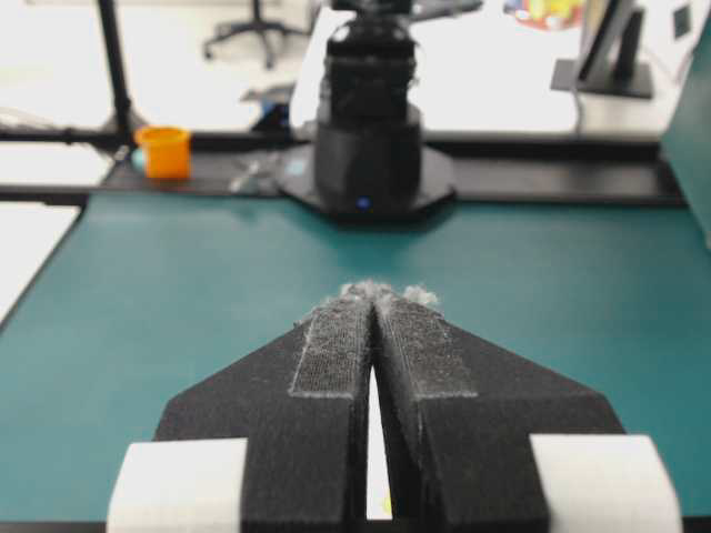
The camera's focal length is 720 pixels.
Where along the depth axis is the orange cup at x=162, y=150, counting from the camera in inches? 31.4
How far is the surface at x=17, y=485 from me, looking through this camera in inches? 16.6
How far away does the surface at x=28, y=267 sit from the point where this was shot in inches? 26.3
